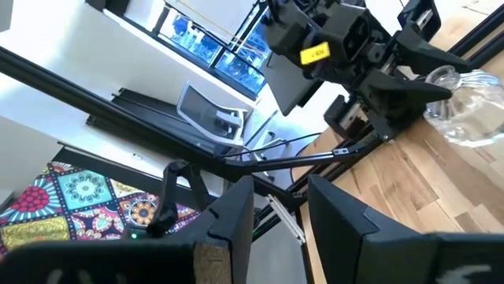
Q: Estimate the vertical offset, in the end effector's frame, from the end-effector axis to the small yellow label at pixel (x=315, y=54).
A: Up by 1.8 in.
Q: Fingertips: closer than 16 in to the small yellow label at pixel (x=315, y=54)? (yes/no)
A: Yes.
